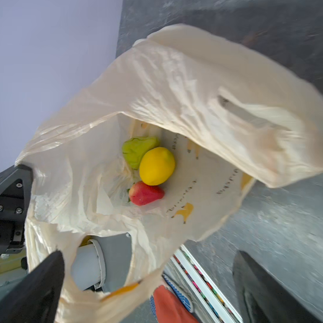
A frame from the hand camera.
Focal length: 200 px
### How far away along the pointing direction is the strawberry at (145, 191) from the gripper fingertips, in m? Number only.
0.261

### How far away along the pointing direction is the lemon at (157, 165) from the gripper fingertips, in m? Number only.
0.260

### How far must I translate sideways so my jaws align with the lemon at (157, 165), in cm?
2.2 right

